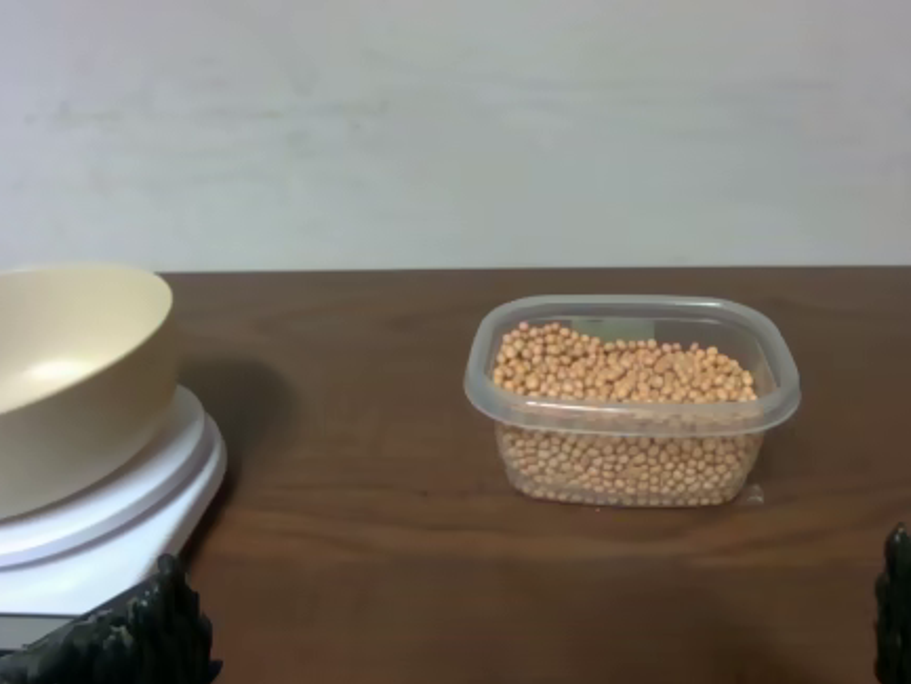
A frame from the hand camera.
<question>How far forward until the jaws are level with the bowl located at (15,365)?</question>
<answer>10.8 in</answer>
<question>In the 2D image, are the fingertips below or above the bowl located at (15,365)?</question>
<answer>Below</answer>
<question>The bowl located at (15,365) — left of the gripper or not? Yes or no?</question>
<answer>Yes</answer>
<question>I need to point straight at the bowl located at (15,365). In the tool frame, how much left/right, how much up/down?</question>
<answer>Left: 11.3 in / down: 3.2 in</answer>
